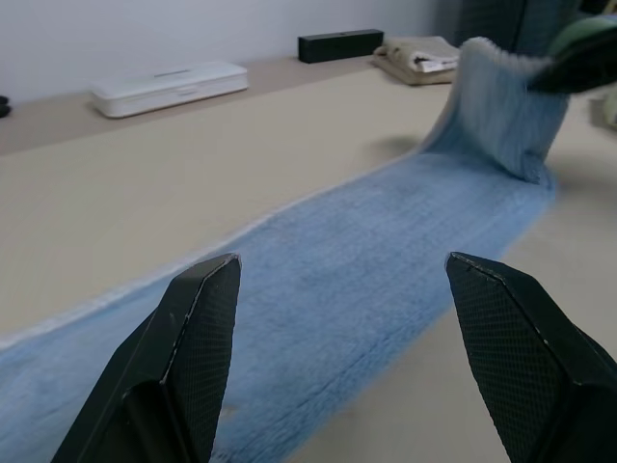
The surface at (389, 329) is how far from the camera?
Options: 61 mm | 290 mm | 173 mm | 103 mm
173 mm
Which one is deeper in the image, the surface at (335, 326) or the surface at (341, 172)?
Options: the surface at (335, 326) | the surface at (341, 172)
the surface at (341, 172)
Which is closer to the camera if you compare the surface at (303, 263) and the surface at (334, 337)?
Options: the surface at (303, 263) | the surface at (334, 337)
the surface at (334, 337)
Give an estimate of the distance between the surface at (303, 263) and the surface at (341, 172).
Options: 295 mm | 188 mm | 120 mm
120 mm
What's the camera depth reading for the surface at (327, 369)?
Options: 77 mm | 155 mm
155 mm
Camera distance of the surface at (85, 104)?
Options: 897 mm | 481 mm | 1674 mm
481 mm
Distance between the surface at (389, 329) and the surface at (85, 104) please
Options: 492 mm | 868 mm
492 mm
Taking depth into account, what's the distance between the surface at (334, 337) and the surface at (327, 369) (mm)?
17 mm
